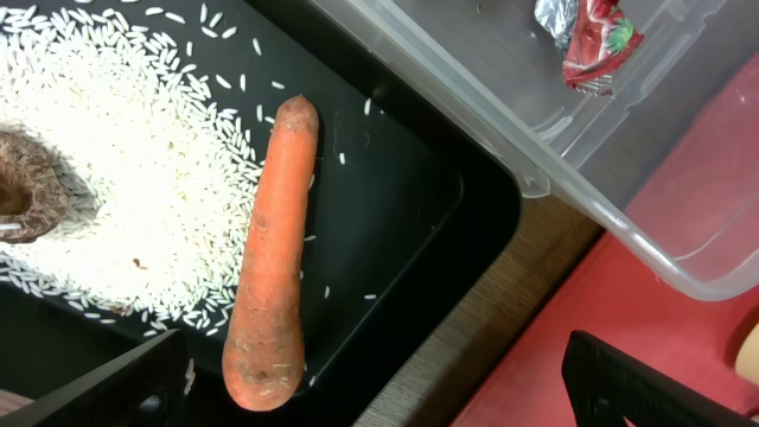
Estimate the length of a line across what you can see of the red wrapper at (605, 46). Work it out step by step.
True size: about 2.3 cm
Opposite edges: (572, 38), (630, 53)
Size in pixels = sqrt((630 - 572)^2 + (53 - 38)^2) = 60 px
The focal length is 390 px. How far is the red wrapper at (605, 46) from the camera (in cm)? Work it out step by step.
Depth = focal length * true size / size in pixels = 390 * 2.3 / 60 = 14.9 cm
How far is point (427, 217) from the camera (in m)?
0.20
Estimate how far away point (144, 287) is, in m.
0.18
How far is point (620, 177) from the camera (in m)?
0.21
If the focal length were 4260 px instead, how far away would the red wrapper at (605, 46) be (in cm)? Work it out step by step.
Depth = focal length * true size / size in pixels = 4260 * 2.3 / 60 = 163.3 cm
